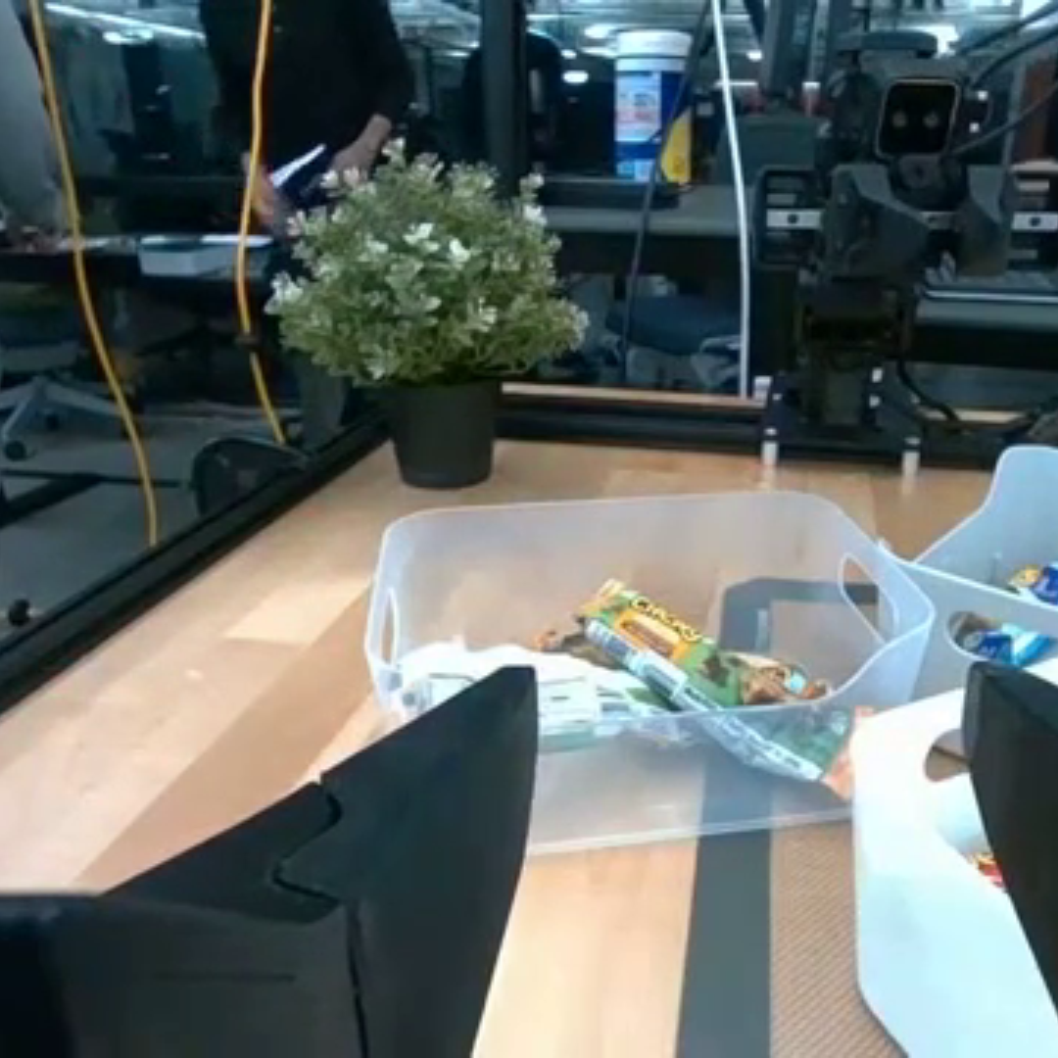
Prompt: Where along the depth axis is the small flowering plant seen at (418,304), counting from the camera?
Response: I'd estimate 0.580 m.

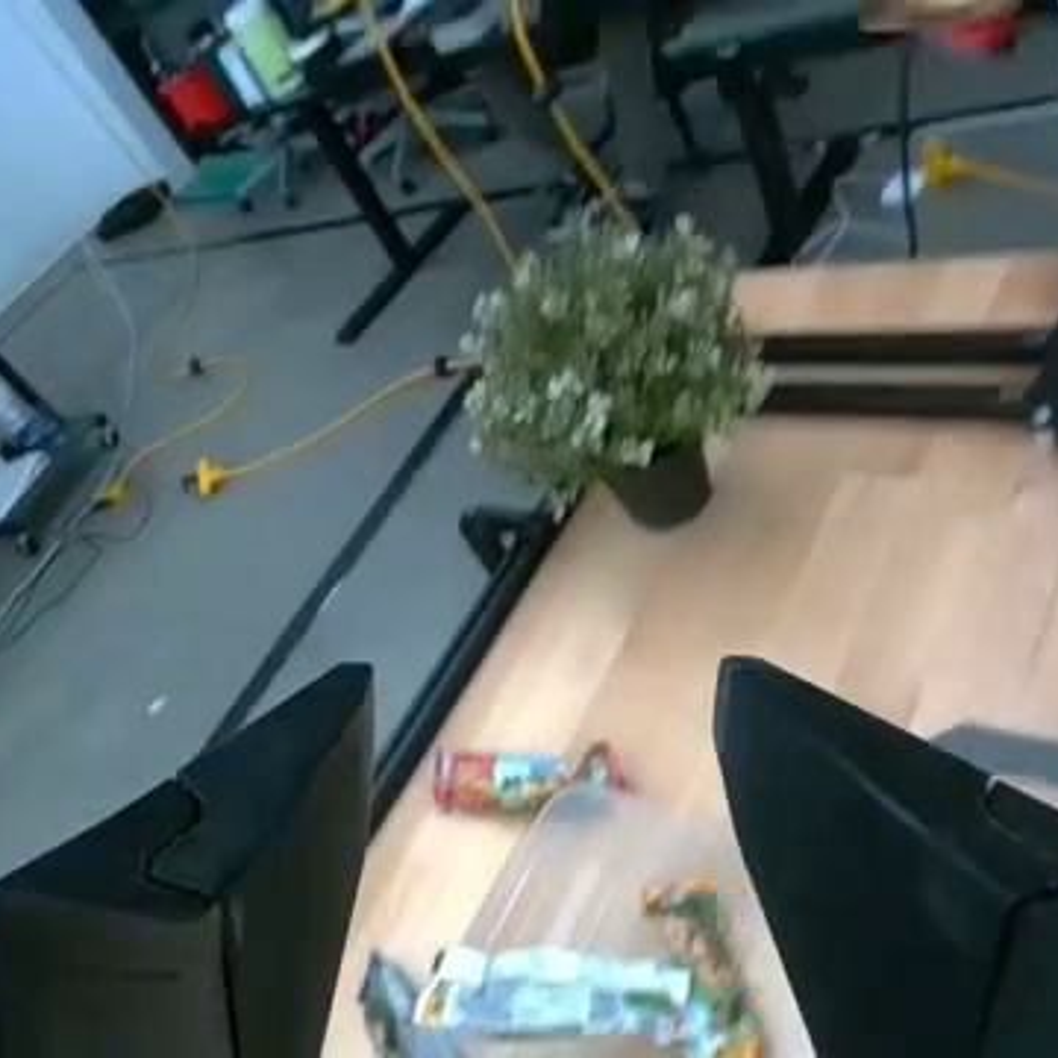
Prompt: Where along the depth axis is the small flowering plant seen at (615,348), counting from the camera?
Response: I'd estimate 0.569 m.

